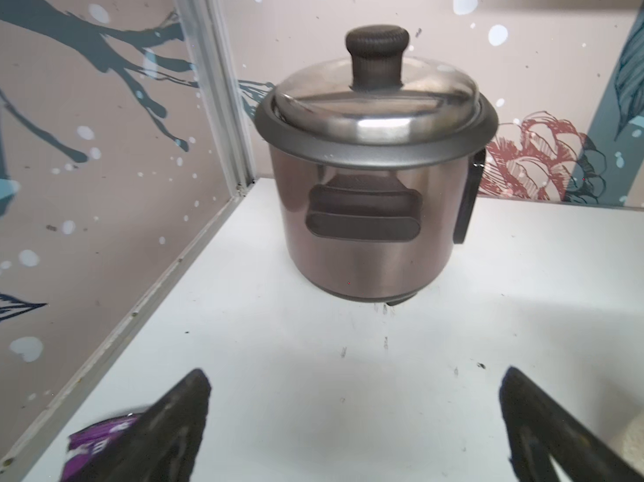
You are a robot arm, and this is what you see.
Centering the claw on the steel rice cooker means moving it 1.7 centimetres right and 4.9 centimetres up.
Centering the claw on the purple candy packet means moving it 18.3 centimetres left and 13.7 centimetres down.
